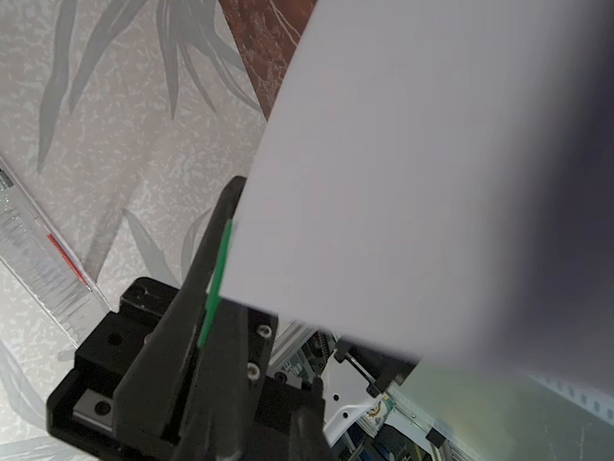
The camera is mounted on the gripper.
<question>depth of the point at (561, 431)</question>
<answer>21.8 inches</answer>
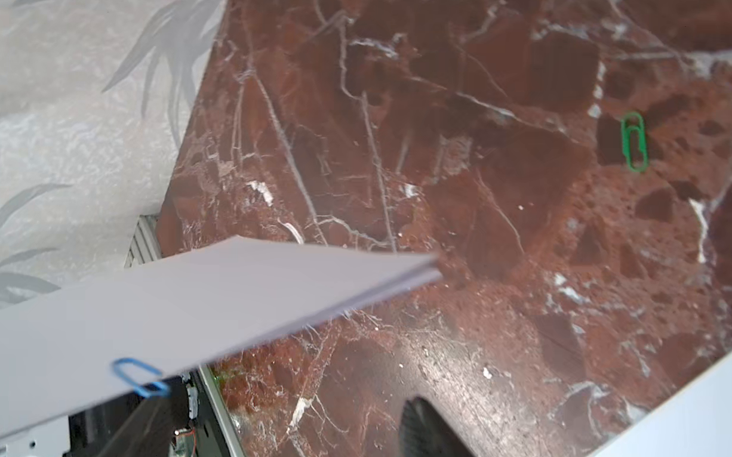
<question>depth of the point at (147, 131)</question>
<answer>23.4 inches</answer>
